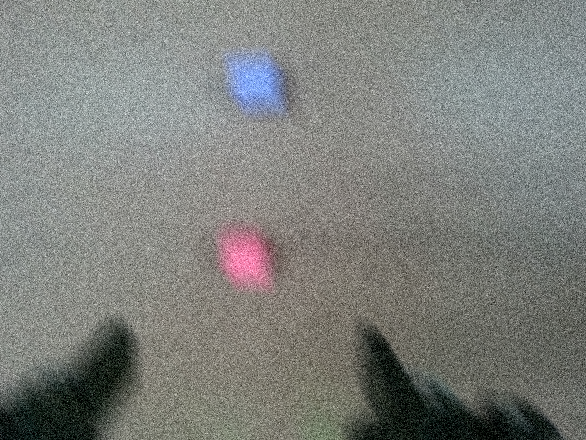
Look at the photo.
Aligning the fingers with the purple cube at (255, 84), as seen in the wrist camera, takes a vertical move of 19.1cm up.
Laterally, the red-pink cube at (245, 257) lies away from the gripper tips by 2.9cm left.
